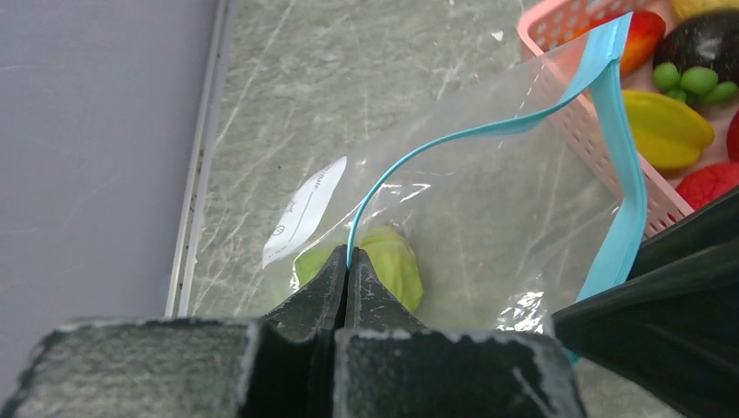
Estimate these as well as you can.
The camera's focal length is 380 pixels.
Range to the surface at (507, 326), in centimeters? 30.9 centimeters
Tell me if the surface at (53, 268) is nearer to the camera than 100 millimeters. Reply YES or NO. NO
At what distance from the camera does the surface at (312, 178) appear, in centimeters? 39.6 centimeters
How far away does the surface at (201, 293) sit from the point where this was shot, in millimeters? 399 millimeters
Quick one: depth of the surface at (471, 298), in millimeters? 322 millimeters
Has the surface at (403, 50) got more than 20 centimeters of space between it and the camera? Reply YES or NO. YES
